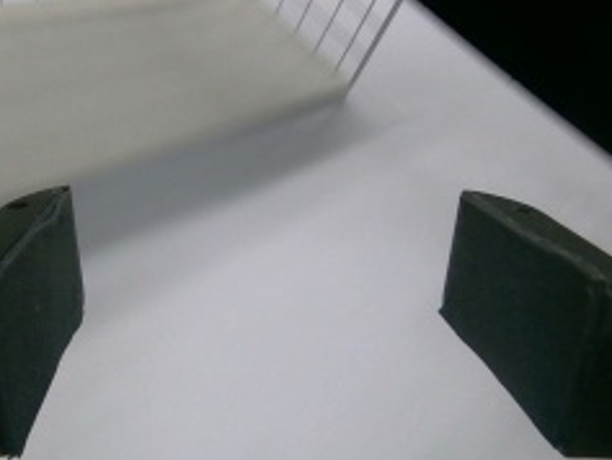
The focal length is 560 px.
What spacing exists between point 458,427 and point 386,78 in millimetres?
318

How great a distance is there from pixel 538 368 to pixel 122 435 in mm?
191

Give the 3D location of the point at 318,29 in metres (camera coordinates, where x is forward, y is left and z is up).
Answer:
(0.523, -0.010, 0.183)

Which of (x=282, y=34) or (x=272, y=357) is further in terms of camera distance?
(x=282, y=34)

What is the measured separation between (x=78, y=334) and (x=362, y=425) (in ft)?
0.480

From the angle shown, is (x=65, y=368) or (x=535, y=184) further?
(x=535, y=184)

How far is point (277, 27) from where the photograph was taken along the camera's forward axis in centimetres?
46.6

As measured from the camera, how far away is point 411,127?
1.583ft

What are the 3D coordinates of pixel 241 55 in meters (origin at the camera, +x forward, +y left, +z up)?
(0.420, 0.049, 0.131)

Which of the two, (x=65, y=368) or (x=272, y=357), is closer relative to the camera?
(x=65, y=368)

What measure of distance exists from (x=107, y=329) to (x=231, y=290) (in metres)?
0.072

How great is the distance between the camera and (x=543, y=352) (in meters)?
0.089

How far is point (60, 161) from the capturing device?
0.288 metres

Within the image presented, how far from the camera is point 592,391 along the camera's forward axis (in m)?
0.083

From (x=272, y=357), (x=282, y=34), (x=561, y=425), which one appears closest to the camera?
(x=561, y=425)

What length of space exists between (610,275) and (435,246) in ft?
1.045

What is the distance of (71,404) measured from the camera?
0.227 m

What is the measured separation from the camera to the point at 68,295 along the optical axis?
97mm

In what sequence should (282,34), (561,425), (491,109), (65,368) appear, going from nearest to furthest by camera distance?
(561,425) < (65,368) < (282,34) < (491,109)

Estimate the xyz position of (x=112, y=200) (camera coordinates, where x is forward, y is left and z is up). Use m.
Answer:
(0.304, 0.109, 0.017)

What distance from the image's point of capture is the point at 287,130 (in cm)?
41.1

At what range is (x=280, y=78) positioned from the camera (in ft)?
1.378

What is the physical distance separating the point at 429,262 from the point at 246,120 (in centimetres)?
15.4
